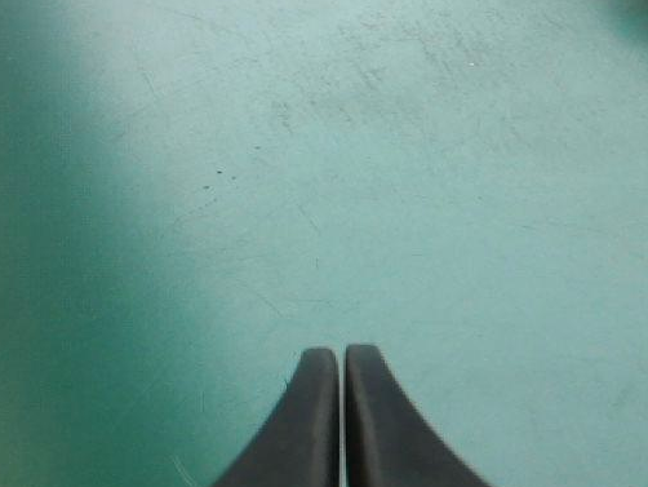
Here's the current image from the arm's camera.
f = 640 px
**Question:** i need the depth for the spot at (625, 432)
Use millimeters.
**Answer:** 263 mm

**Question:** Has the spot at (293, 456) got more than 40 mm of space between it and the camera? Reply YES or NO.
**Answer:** YES

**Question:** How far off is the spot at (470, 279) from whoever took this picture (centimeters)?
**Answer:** 31.7 cm

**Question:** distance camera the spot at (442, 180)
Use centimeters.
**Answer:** 36.3 cm

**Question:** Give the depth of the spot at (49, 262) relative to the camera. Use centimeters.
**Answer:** 34.5 cm

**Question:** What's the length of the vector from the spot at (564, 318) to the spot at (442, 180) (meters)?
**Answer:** 0.106 m

